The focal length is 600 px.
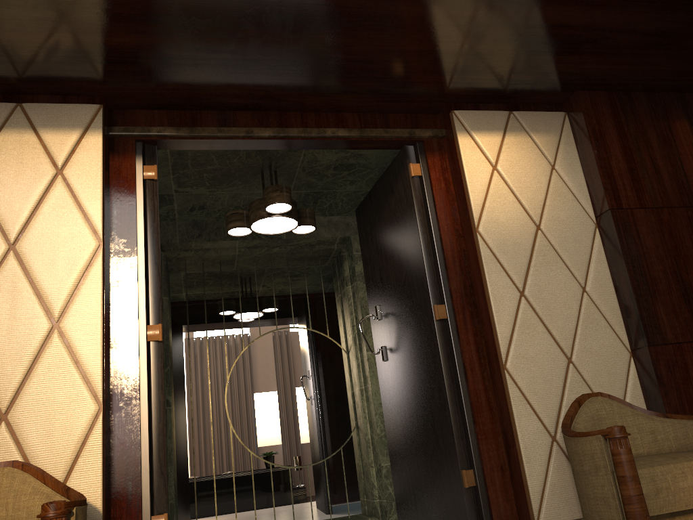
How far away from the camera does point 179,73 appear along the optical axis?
2345 millimetres

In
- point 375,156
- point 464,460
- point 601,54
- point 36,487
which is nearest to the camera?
point 36,487

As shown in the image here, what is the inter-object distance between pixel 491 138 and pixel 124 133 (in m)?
1.60

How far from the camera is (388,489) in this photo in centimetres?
369

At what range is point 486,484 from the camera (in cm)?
235

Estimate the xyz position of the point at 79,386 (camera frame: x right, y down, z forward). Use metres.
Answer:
(-0.90, 0.42, 2.02)

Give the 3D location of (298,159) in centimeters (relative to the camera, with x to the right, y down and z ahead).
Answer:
(-27, -56, 335)

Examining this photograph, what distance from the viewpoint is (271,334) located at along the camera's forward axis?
416 centimetres

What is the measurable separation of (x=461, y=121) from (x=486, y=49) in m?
0.37

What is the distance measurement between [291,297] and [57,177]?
223cm

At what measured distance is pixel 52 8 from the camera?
195cm

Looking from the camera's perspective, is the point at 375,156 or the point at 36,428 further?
the point at 375,156

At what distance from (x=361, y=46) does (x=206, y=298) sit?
92.8 inches

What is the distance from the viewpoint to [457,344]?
253 centimetres

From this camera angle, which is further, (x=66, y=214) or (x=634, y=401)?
(x=634, y=401)

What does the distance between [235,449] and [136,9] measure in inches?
109

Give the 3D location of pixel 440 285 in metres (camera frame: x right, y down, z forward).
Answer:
(0.41, 0.11, 2.63)

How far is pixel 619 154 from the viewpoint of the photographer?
275 cm

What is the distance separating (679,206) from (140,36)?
2389 mm

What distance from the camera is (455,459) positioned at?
242 centimetres

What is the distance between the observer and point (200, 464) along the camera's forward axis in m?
3.79

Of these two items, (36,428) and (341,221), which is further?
(341,221)

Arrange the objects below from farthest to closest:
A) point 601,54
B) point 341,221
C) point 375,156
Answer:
1. point 341,221
2. point 375,156
3. point 601,54
